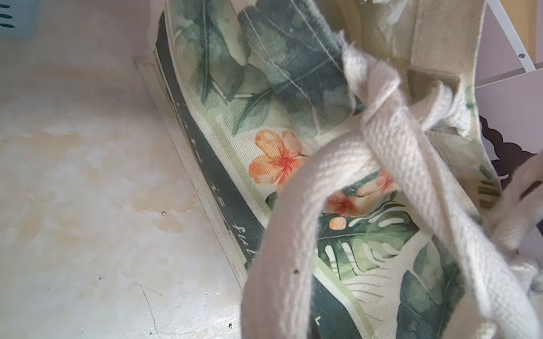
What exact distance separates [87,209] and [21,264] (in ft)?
0.169

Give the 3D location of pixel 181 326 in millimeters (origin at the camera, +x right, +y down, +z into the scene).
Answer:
(-81, 131, 288)

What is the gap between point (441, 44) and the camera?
0.515ft

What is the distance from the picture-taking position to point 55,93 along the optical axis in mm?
241

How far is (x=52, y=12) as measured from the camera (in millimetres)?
242

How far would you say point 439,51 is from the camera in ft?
0.522

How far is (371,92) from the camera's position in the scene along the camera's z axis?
3.47 inches

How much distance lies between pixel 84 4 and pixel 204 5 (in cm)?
19.7

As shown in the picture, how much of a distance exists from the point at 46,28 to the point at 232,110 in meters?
0.194

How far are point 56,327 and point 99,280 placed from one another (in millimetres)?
38

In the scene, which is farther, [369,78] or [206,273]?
[206,273]

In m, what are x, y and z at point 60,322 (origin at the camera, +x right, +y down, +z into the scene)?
(-0.155, 0.105, 0.237)

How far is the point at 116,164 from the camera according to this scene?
0.263m

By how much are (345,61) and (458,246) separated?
6.1cm

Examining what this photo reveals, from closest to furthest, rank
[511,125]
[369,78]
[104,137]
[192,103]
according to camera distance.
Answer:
[369,78] → [192,103] → [104,137] → [511,125]

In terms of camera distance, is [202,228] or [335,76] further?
[202,228]

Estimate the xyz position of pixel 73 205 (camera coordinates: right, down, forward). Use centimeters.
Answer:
(-15.4, 2.5, 24.4)

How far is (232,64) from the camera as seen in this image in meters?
0.134

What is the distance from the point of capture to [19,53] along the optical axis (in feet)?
0.752

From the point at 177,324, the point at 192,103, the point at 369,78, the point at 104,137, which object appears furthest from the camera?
the point at 177,324

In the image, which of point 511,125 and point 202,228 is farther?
point 511,125

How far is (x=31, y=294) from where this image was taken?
228mm

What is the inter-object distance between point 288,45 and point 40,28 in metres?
0.236
